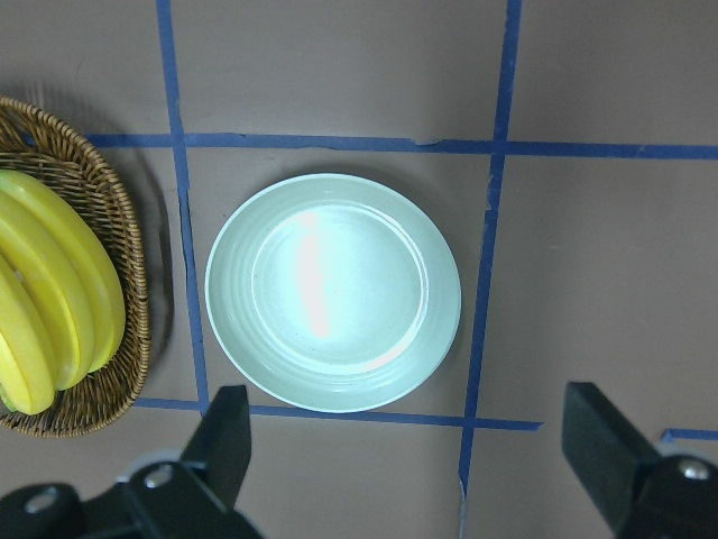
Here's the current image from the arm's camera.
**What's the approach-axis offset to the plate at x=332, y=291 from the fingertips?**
25.7 cm

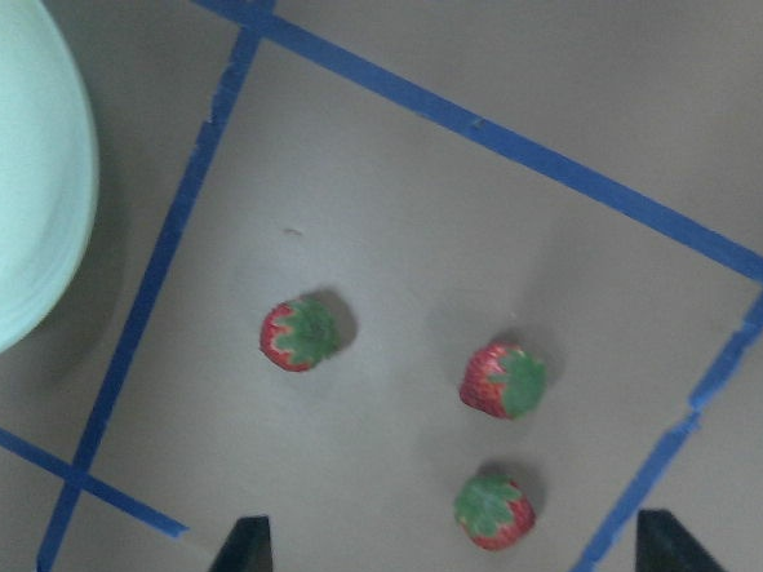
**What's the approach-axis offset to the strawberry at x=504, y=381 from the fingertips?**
7.5 cm

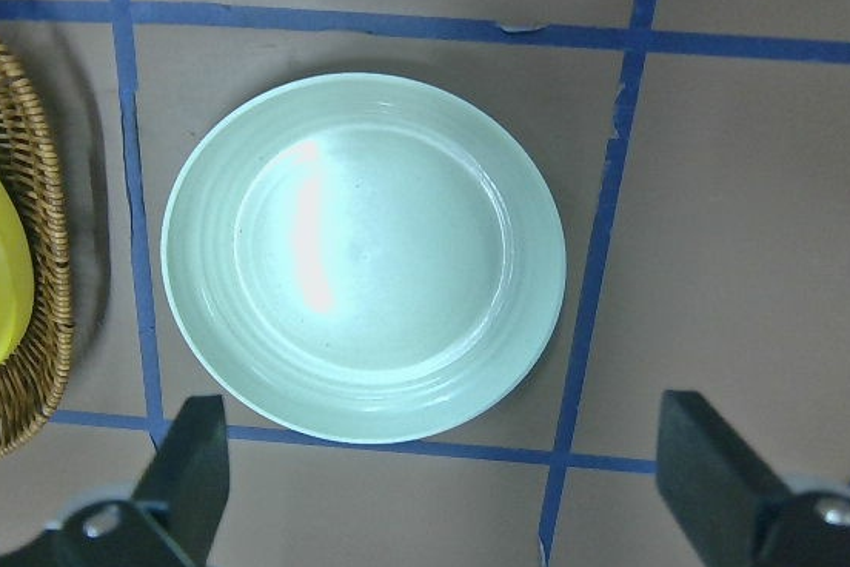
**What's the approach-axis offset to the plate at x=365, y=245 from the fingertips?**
20.7 cm

